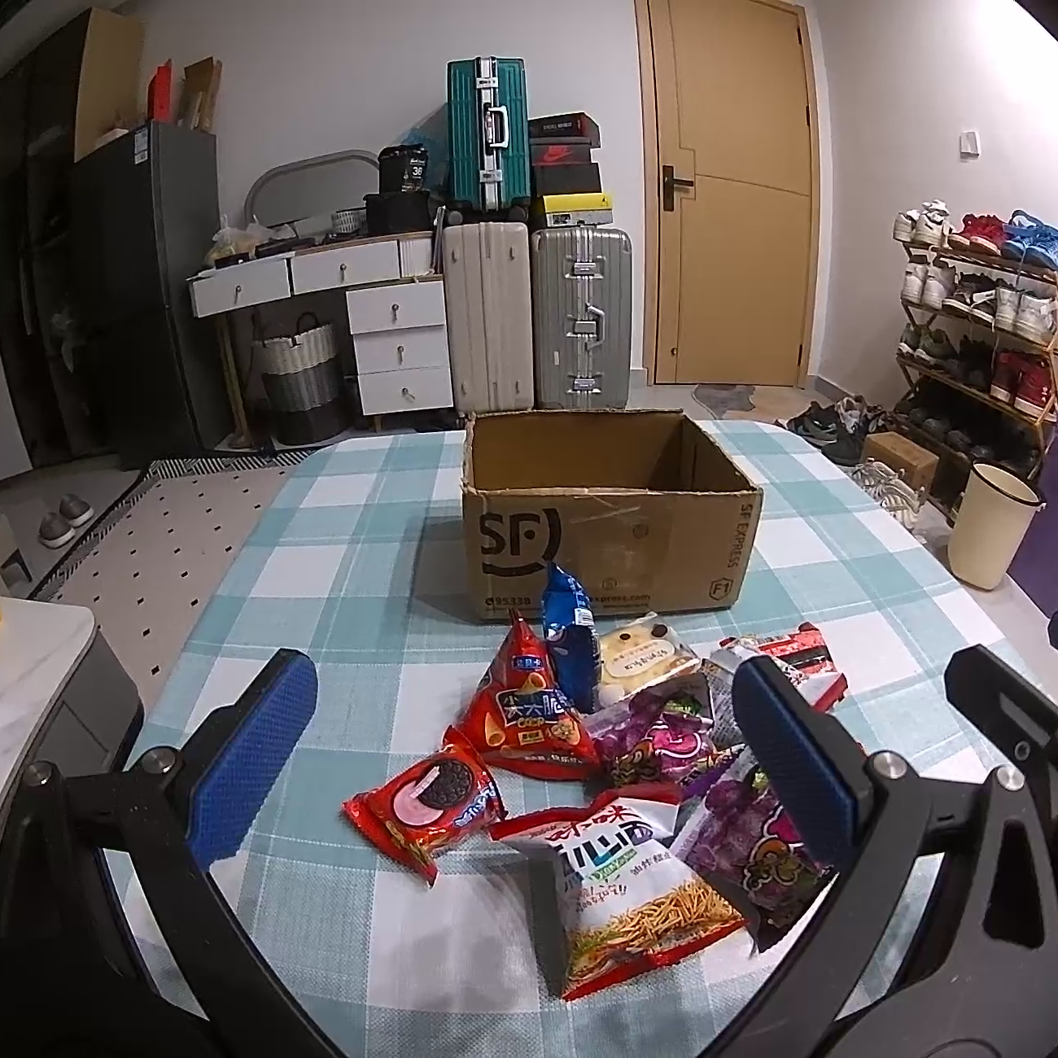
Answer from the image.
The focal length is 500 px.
1. Out of the cardboard box near <632, 501> and the blue packet near <569, 622>, which is larger in reality?
The cardboard box
2. To reach the red Oreo packet near <443, 798>, does the cardboard box near <632, 501> need to go left or right, judging by the image?
Left
3. In this photo, which way must the red Oreo packet near <443, 798> travel vertically to reach the cardboard box near <632, 501>: up or down?
Up
4. To get to the red Oreo packet near <443, 798>, which way along the depth axis does the cardboard box near <632, 501> move, closer to the camera or farther from it?
Closer
5. Say whether the blue packet near <569, 622> appears up or down from the red Oreo packet near <443, 798> in the image.
Up
